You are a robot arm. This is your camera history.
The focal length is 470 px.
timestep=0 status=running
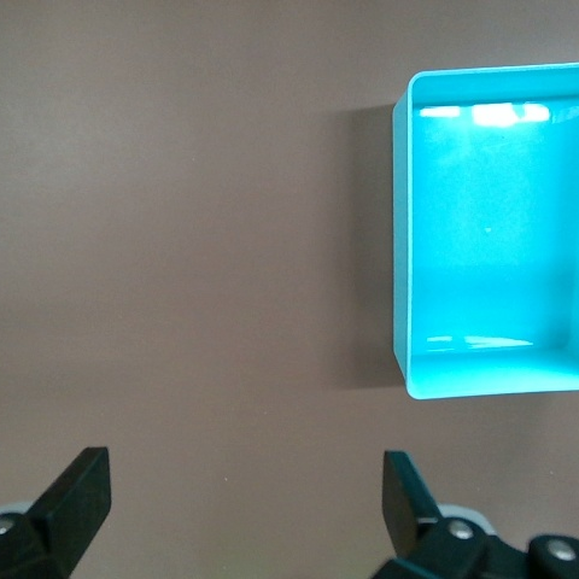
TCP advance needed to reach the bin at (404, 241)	33.4 cm
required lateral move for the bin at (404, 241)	Right
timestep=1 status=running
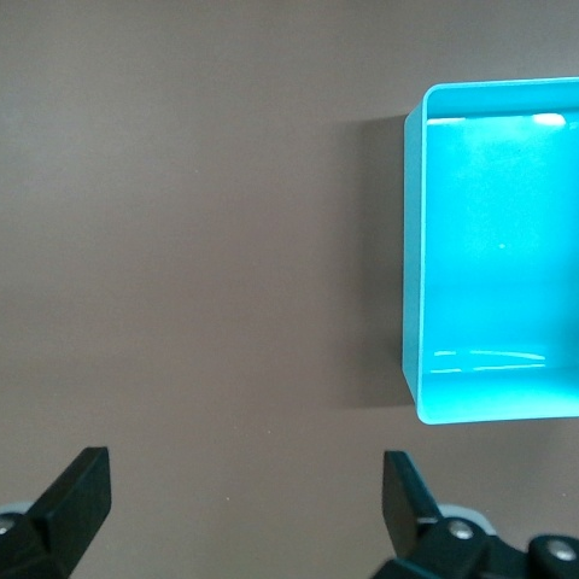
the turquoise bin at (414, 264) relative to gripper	Right: 14.8 cm / up: 5.1 cm / forward: 31.4 cm
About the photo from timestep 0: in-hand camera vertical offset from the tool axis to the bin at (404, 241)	Up: 7.3 cm
